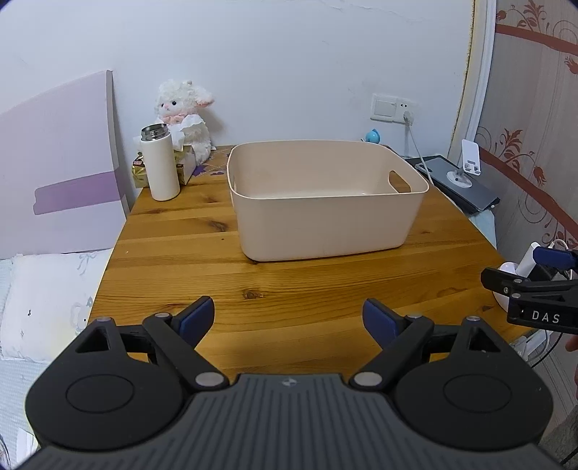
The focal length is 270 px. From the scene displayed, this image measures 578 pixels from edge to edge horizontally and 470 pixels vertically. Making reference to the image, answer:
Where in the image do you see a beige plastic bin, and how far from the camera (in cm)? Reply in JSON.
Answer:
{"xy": [325, 231], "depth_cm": 35.4}

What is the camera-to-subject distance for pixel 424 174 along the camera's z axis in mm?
774

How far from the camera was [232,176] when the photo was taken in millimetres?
404

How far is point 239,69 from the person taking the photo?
619mm

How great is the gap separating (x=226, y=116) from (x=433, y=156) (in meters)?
0.747

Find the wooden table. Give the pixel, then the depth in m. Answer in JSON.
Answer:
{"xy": [181, 260], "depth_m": 0.382}

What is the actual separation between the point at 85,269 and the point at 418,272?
0.853 metres

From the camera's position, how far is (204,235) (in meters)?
0.432

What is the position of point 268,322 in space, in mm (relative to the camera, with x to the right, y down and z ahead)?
(-26, 104, 311)

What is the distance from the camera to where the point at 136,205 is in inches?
19.49

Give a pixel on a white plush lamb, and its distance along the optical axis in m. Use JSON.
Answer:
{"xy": [184, 112], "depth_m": 0.569}

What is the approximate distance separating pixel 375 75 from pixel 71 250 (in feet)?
3.690

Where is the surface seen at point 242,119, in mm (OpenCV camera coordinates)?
(-138, -330, 715)

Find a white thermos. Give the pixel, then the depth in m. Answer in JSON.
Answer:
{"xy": [160, 163], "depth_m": 0.458}

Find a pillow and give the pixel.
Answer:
(43, 300)

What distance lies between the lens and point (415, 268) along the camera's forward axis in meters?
0.392

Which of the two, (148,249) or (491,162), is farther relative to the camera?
(491,162)

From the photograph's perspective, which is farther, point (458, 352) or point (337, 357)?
point (337, 357)

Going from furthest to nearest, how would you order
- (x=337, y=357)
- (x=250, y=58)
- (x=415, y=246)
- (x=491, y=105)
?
(x=491, y=105) > (x=250, y=58) > (x=415, y=246) > (x=337, y=357)

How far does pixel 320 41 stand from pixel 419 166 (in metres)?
0.501

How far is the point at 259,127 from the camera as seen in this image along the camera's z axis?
0.742 metres

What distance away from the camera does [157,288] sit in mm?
337
